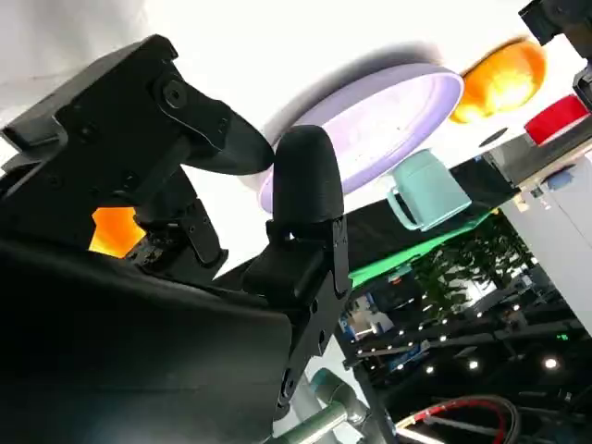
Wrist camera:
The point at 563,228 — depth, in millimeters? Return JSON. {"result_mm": 2246}
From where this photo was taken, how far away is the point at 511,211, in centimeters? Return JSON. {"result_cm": 249.9}
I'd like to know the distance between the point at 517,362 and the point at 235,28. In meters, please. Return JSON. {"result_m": 4.396}
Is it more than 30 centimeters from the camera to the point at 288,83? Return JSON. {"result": false}
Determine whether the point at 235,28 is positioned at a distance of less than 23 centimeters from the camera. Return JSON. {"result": true}
